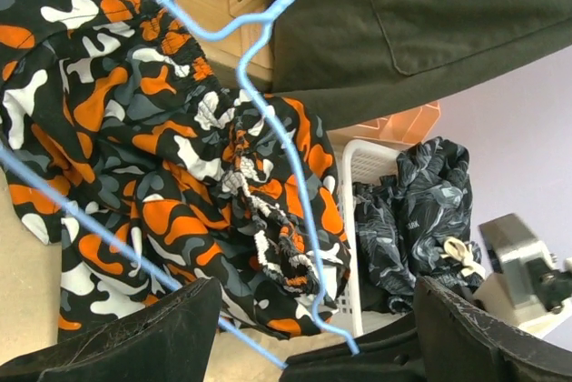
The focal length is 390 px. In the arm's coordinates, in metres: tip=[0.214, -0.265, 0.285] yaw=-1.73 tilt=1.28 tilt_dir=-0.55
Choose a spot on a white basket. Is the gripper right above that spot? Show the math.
White basket: at (369, 162)
Where the gripper would land: (72, 303)
Error right in the image ≈ 0.317 m
Error up in the image ≈ 0.204 m
Image right, in the arm's axes = (cos(yaw), sin(yaw)) = (cos(-1.73), sin(-1.73)) = (-0.159, -0.987)
Image up, in the arm's axes = (-sin(yaw), cos(yaw)) = (0.987, -0.159)
Move = error right * image right + error up * image up = 0.317 * (-0.159, -0.987) + 0.204 * (0.987, -0.159) = (0.151, -0.345) m
Target = tip + move = (0.214, -0.265) + (0.151, -0.345) = (0.365, -0.610) m
Distance to move = sqrt(0.151^2 + (-0.345)^2) = 0.377 m
Lined up (within 0.02 m)? 0.377 >= 0.02, so no
